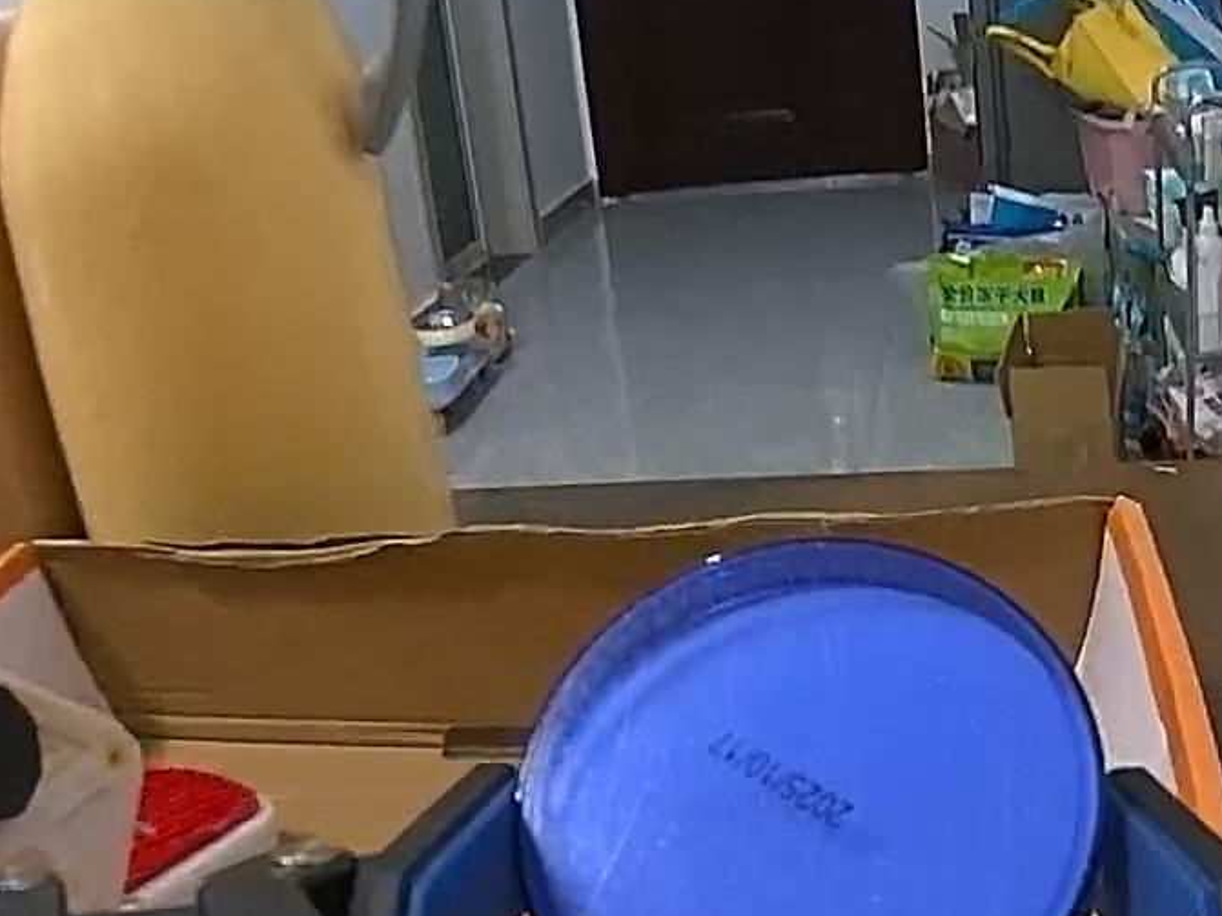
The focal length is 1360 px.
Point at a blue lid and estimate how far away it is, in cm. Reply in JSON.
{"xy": [814, 793], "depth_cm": 13.0}
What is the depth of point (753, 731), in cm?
13.5
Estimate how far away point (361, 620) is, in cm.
36.5
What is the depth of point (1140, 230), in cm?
229.3
